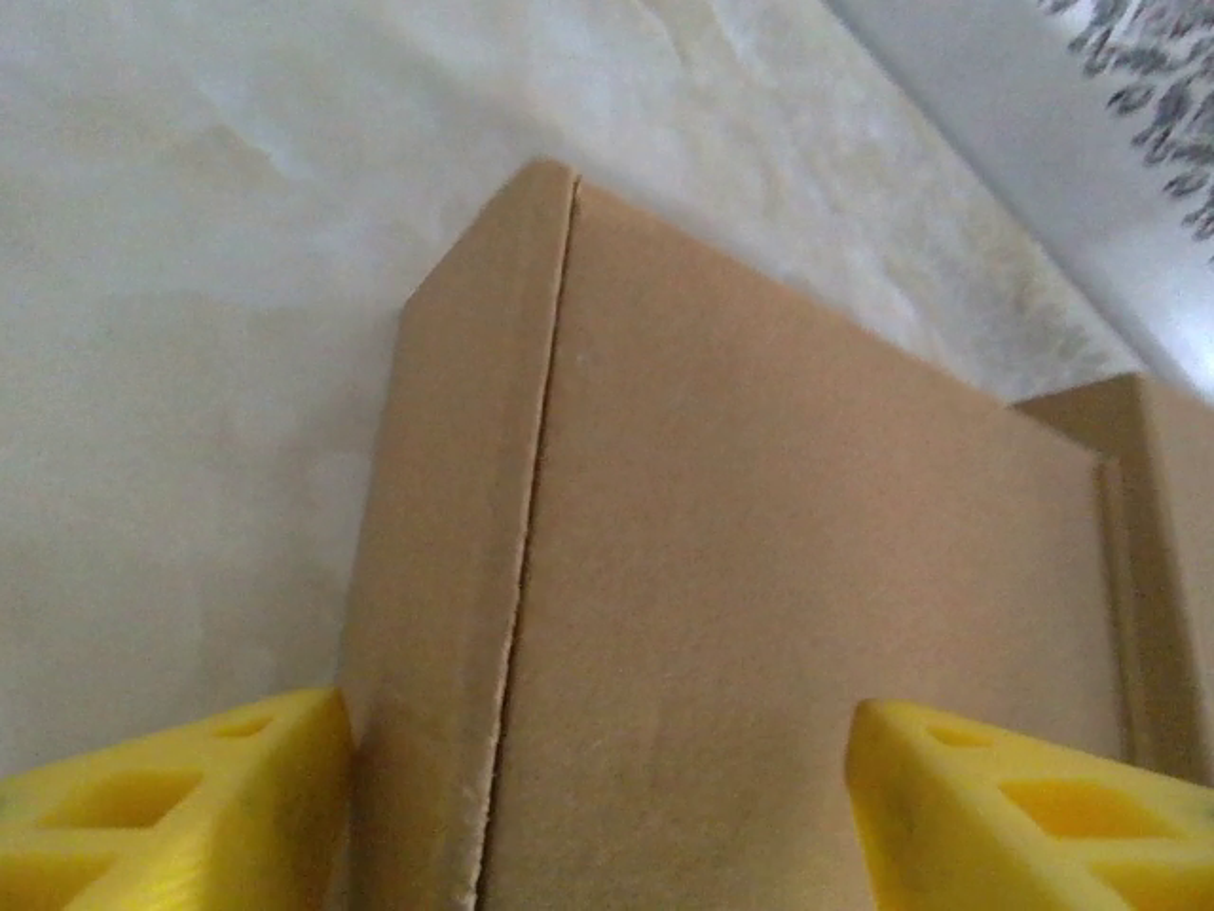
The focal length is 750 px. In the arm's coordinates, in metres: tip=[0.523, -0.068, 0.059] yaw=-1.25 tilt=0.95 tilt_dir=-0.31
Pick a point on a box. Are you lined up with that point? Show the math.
Box: at (759, 570)
Spot straight below the gripper: (600, 734)
Offset right in the image ≈ 0.019 m
Offset up in the image ≈ 0.021 m
Image right, in the arm's axes = (cos(yaw), sin(yaw)) = (cos(-1.25), sin(-1.25)) = (0.315, -0.949)
Image up, in the arm's axes = (-sin(yaw), cos(yaw)) = (0.949, 0.315)
Move = offset right × image right + offset up × image up = 0.019 × (0.315, -0.949) + 0.021 × (0.949, 0.315) = (0.026, -0.011) m
Target = tip + move = (0.523, -0.068) + (0.026, -0.011) = (0.549, -0.079) m
Length of the move = √(0.026² + (-0.011)²) = 0.028 m
Lined up (within 0.02 m)? 0.028 ≥ 0.02, so no
